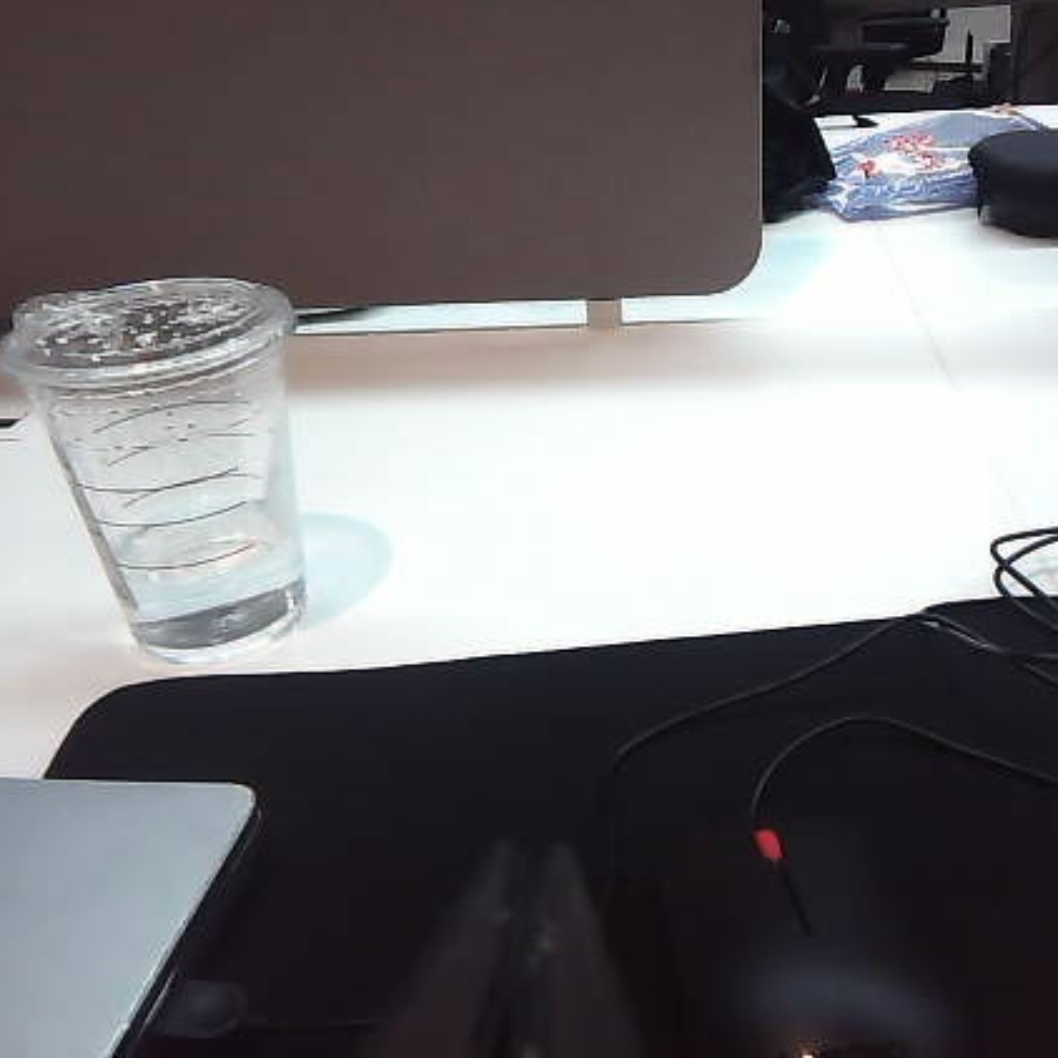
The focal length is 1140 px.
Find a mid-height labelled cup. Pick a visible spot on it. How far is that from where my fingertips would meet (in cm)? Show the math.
Where the fingertips would meet: at (537, 896), depth: about 9.6 cm
Mid-height labelled cup: at (166, 470), depth: about 38.2 cm
Ahead = object depth - fingertip depth = 38.2 - 9.6 = 28.6 cm
Right of the fingertips: about -15.0 cm
Down from the fingertips: about -3.1 cm
Straight-line distance = sqrt(ahead^2 + right^2 + down^2) = sqrt(28.6^2 + (-15.0)^2 + (-3.1)^2) = 32.4 cm
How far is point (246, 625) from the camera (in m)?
0.42
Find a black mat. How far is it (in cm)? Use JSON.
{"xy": [981, 861], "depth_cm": 31.0}
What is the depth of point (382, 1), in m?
0.62
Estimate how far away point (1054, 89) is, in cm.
312.3
